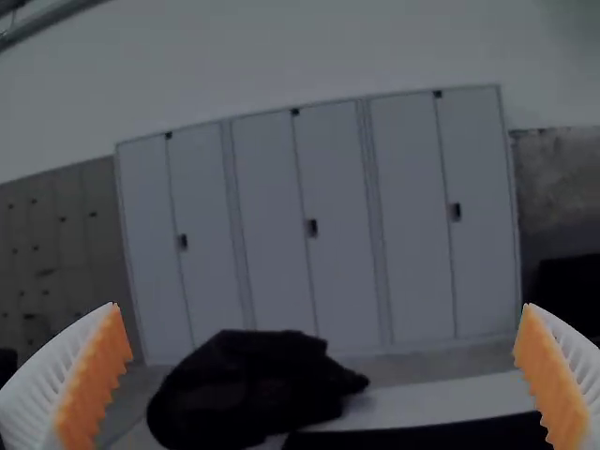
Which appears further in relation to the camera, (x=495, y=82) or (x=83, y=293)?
(x=83, y=293)

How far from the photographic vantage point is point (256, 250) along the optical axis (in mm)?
3730

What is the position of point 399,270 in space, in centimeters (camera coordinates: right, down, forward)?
(50.6, 25.2, 357.8)

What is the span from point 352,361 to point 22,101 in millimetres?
3897

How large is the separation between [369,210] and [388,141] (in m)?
0.497

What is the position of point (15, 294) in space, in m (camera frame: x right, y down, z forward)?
(-3.121, 0.607, 4.235)

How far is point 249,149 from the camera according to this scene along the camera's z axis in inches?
143.97

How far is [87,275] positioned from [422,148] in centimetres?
292.5

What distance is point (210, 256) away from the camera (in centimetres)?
380.0

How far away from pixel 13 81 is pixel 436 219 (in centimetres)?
423.8

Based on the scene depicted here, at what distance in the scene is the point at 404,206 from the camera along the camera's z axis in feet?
11.536

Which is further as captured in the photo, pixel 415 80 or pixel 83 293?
pixel 83 293

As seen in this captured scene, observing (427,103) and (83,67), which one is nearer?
(427,103)

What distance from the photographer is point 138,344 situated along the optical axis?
13.199 ft

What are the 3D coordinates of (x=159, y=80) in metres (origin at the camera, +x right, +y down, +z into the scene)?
(-1.353, -1.246, 3.821)

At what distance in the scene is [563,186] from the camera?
3.757 meters

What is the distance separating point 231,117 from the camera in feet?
12.004

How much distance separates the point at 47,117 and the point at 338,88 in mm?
2708

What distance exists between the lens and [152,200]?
382.4 centimetres

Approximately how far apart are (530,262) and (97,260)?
3559 millimetres

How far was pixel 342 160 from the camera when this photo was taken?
139.74 inches
